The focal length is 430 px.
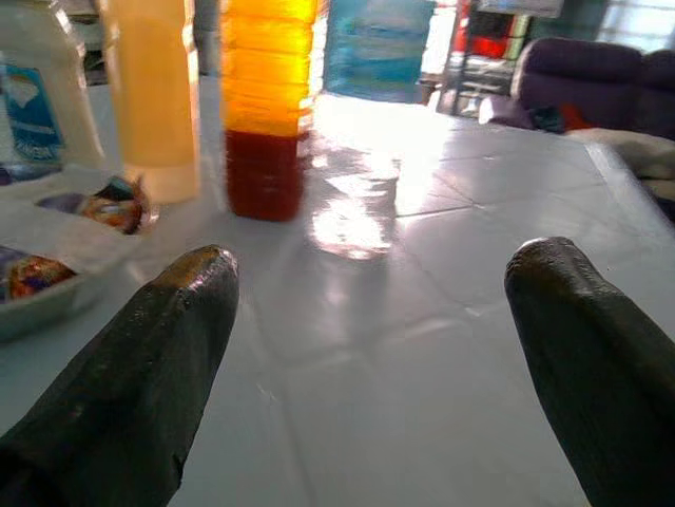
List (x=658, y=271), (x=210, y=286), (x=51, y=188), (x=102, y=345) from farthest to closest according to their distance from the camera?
(x=658, y=271) > (x=51, y=188) > (x=210, y=286) > (x=102, y=345)

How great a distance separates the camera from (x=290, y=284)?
0.263 metres

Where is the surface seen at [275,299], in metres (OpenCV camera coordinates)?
(-0.035, 0.029, 0.247)

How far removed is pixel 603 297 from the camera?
0.243 feet

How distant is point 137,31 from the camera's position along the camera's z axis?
268 mm

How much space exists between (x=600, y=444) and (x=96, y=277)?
0.224 metres

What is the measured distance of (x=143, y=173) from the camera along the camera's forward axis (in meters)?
0.317

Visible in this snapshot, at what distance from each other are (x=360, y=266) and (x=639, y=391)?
0.756ft

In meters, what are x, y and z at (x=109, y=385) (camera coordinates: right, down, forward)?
(-0.030, 0.018, 0.057)

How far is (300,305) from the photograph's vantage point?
9.64 inches

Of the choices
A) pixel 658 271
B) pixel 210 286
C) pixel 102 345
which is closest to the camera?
pixel 102 345

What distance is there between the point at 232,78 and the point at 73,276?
15.7cm

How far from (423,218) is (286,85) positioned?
0.157 meters

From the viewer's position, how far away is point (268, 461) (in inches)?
6.19

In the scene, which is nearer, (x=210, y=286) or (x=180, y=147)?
(x=210, y=286)

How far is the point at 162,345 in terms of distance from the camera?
6.4 cm

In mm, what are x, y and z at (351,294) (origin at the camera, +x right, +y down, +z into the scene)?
(9, 27, 261)

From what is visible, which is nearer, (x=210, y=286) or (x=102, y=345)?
(x=102, y=345)

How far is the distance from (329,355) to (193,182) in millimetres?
198

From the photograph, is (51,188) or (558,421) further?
(51,188)

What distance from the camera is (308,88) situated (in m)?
0.275

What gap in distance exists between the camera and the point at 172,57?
28.1cm

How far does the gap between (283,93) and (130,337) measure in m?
0.242
